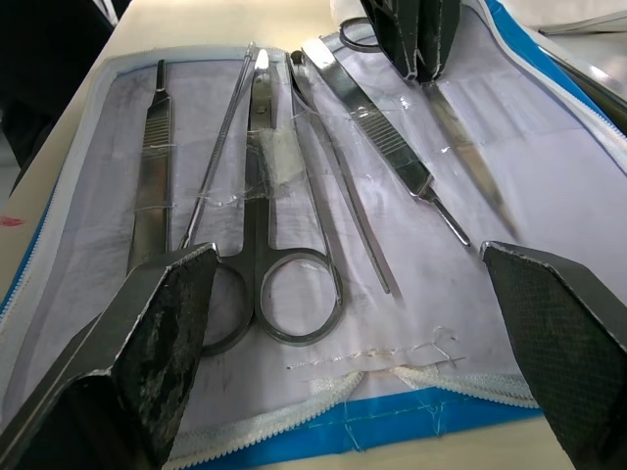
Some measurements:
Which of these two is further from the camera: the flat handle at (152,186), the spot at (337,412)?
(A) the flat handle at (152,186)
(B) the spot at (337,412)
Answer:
(A)
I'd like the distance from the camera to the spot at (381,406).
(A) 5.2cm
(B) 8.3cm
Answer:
(B)
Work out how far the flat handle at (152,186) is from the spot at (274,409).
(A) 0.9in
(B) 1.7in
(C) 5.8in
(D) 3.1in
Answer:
(D)
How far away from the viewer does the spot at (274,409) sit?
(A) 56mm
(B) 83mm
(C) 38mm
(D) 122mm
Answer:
(B)
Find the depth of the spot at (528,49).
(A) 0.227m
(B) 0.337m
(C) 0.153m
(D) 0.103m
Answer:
(C)
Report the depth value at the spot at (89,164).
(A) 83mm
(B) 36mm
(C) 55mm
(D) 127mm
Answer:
(D)
